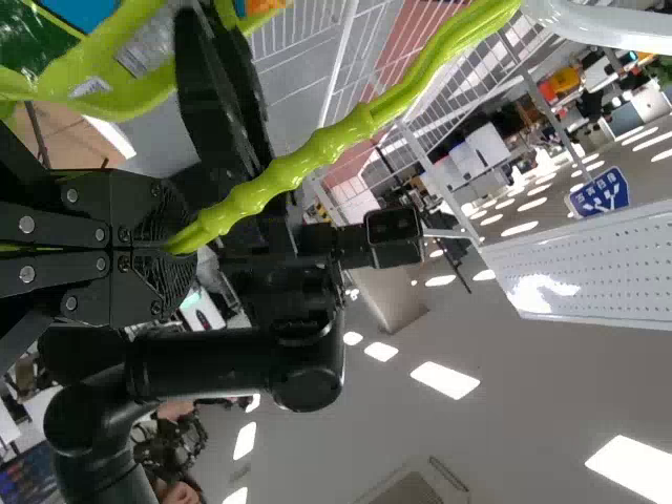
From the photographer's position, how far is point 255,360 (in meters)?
0.418

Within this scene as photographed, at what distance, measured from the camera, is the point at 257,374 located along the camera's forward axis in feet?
1.367

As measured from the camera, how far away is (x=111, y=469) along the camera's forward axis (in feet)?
1.423

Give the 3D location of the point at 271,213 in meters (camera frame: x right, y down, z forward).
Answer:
(-0.041, -0.022, 0.267)

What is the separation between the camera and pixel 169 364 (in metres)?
0.429

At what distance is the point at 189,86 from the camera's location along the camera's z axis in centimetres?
20.0

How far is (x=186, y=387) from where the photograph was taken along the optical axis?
42.9 centimetres

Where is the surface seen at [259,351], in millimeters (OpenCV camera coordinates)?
(-77, 105, 420)

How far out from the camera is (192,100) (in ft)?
0.661

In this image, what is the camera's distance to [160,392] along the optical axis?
0.431 meters

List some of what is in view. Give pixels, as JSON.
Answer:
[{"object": "green handle", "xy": [347, 134]}]
